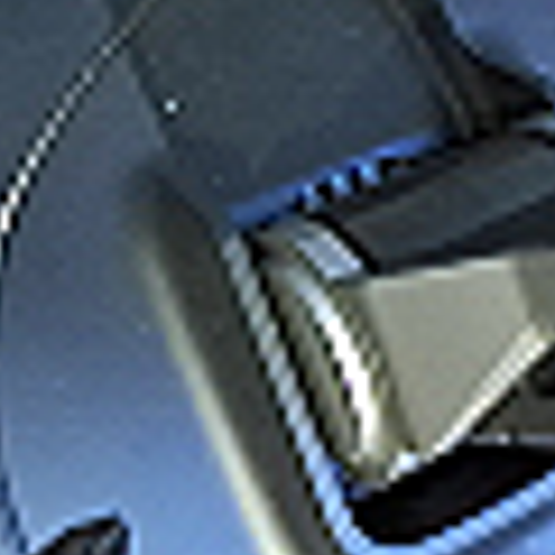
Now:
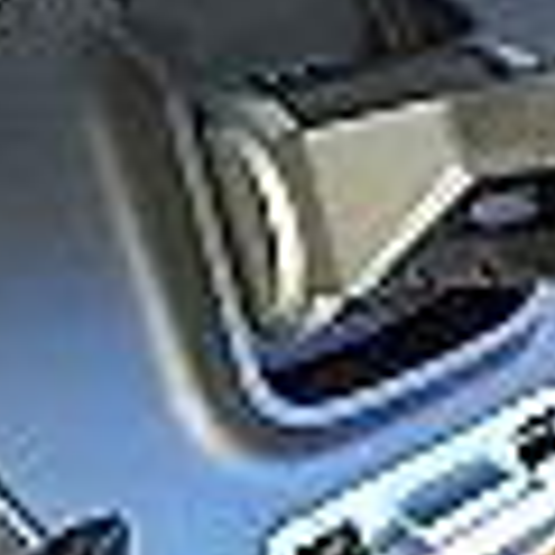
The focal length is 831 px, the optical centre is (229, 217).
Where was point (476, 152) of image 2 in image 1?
[549, 317]
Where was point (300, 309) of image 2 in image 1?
[385, 455]
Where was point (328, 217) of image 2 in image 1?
[399, 373]
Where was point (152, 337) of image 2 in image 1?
[232, 487]
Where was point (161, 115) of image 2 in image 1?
[216, 252]
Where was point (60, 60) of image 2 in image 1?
[112, 203]
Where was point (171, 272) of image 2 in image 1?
[245, 416]
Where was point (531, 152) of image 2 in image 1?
out of view
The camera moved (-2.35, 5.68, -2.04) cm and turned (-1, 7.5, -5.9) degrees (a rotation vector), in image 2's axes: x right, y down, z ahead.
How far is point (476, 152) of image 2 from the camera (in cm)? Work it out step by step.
Match in image 1: (549, 317)
Lens distortion: small
Corrected for the turn = (549, 317) rotated by (1, -7.5, 5.9) degrees = (419, 324)
Parallax in y = 324 − 152 = 172 px
Pixels from centre = 324 − 217 = 107 px
Depth = (focal length × move down − pixels from centre × move ahead) / parallax = (831 × 5.68 − 107 × (-2.04)) / 172 = (4720.08 − (-218.28)) / 172 = 4938.36 / 172 = 28.7 cm
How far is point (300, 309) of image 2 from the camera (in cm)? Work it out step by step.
Match in image 1: (385, 455)
Lens distortion: small
Corrected for the turn = (385, 455) rotated by (1, -7.5, 5.9) degrees = (250, 445)
Parallax in y = 445 − 309 = 136 px
Pixels from centre = 445 − 217 = 228 px
Depth = (focal length × move down − pixels from centre × move ahead) / parallax = (831 × 5.68 − 228 × (-2.04)) / 136 = (4720.08 − (-465.12)) / 136 = 5185.2 / 136 = 38.1 cm
